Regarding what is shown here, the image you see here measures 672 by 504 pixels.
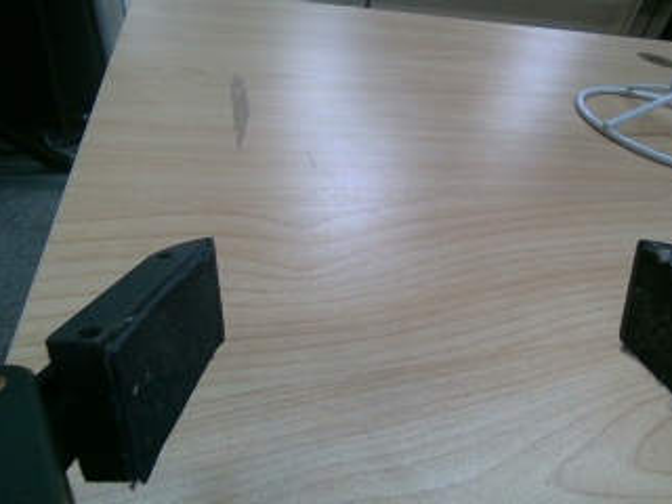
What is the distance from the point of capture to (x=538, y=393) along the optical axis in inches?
5.80

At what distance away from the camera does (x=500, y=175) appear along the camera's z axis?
9.86 inches

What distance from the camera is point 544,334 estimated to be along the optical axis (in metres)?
0.167

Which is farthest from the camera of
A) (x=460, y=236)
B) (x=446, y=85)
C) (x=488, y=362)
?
(x=446, y=85)

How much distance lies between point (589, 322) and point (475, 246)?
5.6cm

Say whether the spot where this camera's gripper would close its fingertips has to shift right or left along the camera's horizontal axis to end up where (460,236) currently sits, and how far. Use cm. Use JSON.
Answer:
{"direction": "right", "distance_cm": 3.8}

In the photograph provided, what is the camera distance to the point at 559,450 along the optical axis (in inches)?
5.24

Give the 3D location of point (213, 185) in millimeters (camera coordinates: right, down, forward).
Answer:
(-55, -30, 212)

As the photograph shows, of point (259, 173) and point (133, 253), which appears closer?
point (133, 253)

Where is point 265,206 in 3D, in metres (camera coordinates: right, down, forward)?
(-0.031, -0.020, 0.205)

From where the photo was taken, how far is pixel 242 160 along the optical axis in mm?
230

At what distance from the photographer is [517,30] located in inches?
19.20

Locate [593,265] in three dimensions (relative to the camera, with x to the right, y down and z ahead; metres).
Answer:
(0.119, 0.006, 0.200)

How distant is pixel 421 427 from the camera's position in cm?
13.5

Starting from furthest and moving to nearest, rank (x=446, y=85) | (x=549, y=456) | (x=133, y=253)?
1. (x=446, y=85)
2. (x=133, y=253)
3. (x=549, y=456)

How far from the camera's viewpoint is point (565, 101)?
0.347 m

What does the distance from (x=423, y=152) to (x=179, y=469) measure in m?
0.200

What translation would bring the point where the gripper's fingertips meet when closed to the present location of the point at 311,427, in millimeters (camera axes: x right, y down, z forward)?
(-26, 43, 21)

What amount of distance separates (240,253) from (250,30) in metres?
0.263

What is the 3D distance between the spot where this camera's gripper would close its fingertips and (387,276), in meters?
0.069

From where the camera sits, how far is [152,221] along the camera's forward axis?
19.0 centimetres

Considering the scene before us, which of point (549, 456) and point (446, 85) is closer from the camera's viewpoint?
point (549, 456)

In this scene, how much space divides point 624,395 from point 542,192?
125 mm

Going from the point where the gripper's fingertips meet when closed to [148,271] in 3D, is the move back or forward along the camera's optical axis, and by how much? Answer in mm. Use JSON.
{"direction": "back", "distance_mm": 29}

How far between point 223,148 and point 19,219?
4.074 feet

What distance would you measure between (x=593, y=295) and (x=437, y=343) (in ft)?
0.262

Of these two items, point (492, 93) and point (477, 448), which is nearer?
point (477, 448)
